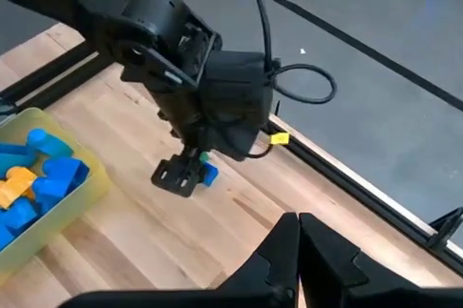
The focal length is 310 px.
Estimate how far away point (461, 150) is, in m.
1.679
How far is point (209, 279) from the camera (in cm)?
47.5
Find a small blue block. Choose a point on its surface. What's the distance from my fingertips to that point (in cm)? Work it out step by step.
Where the fingertips would meet: pixel (301, 225), depth: about 10.9 cm
Small blue block: pixel (1, 155), depth: about 48.9 cm
Forward = object depth - fingertip depth = 48.9 - 10.9 = 38.0 cm
Right of the fingertips: about -44.1 cm
Down from the fingertips: about -4.6 cm
Total distance = sqrt(forward^2 + right^2 + down^2) = sqrt(38.0^2 + (-44.1)^2 + (-4.6)^2) = 58.4 cm
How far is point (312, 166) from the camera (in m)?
0.568
